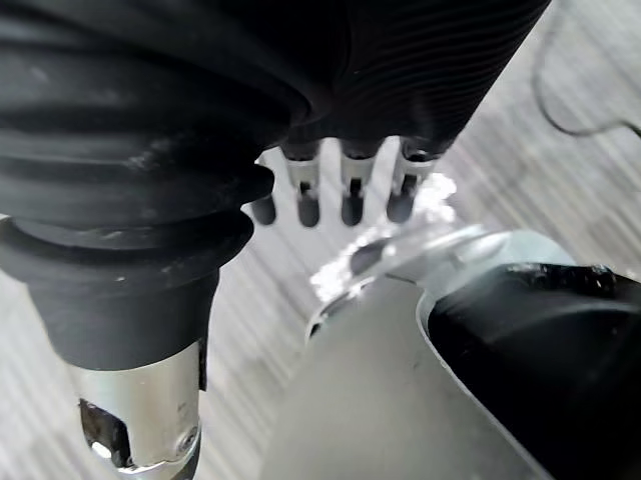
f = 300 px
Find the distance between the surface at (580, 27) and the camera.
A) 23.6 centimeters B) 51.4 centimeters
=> B
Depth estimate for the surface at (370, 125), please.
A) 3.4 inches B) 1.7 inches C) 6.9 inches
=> A
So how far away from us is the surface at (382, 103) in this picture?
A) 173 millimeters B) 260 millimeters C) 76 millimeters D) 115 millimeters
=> C
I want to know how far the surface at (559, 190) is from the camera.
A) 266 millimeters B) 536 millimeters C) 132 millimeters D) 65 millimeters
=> B
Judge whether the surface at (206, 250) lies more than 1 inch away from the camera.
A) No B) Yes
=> B
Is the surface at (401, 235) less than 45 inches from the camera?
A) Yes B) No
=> A
